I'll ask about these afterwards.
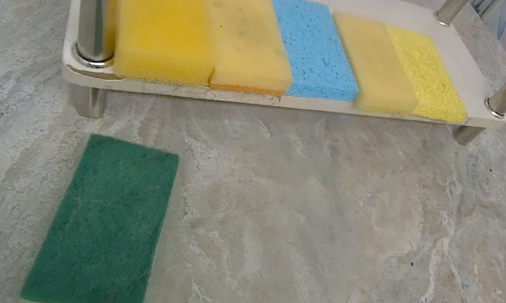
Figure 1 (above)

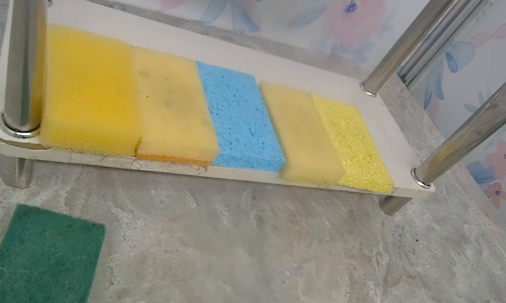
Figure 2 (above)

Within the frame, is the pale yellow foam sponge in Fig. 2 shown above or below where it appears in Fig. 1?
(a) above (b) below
b
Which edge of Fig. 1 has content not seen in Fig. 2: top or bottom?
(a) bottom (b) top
a
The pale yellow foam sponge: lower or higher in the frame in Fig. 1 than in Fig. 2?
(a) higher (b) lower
a
